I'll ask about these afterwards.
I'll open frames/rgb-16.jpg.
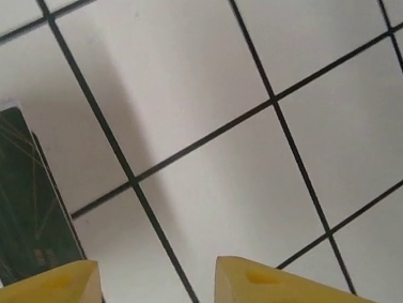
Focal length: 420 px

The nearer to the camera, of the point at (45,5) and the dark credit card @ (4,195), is the dark credit card @ (4,195).
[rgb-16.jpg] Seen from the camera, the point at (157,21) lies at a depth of 230 millimetres.
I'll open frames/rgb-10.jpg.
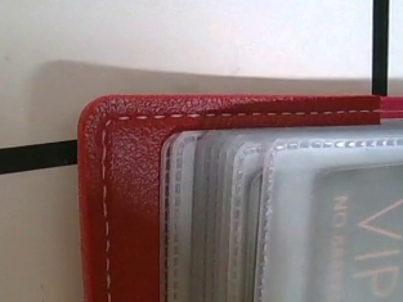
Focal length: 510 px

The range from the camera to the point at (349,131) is 90 millimetres.
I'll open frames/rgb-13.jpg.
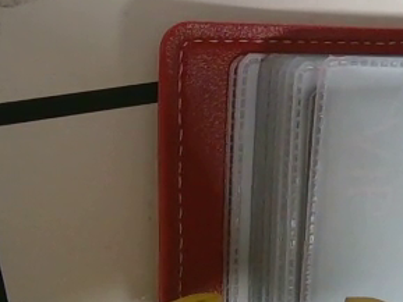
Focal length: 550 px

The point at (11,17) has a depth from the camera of 98 millimetres.
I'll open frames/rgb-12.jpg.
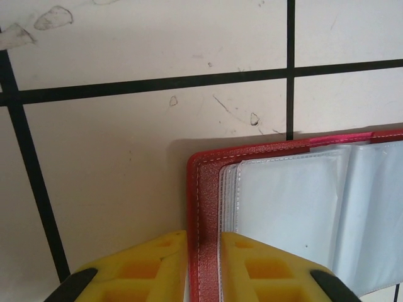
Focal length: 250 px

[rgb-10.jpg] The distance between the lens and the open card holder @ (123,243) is 81 millimetres.
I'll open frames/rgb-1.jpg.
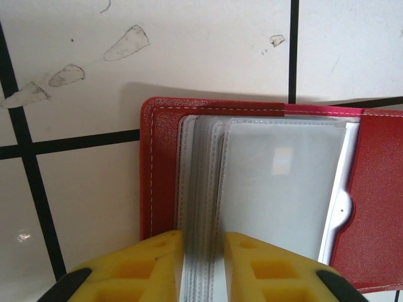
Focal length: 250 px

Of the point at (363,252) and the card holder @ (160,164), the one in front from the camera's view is the card holder @ (160,164).
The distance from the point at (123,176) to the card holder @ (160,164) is 15 millimetres.
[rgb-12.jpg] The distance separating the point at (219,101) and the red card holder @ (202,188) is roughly 35 millimetres.
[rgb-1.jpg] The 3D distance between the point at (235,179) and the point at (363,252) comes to 101 millimetres.
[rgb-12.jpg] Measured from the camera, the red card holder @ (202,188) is 98 millimetres away.
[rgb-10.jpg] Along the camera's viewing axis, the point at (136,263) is 82 millimetres out.
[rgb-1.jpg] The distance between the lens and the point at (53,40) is 72 millimetres.
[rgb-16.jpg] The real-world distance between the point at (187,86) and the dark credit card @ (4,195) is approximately 122 millimetres.
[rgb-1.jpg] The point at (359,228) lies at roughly 130 millimetres from the camera.
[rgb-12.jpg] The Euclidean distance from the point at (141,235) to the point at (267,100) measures 74 millimetres.
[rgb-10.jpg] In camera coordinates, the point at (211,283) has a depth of 85 millimetres.
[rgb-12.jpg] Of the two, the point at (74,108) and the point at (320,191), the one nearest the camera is the point at (74,108).
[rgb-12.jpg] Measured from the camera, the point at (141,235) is 97 millimetres away.
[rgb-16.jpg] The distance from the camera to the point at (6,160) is 155 millimetres.
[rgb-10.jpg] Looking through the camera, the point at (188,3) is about 87 millimetres away.
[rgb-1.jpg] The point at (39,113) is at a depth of 75 millimetres.
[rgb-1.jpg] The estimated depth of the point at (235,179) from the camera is 88 millimetres.
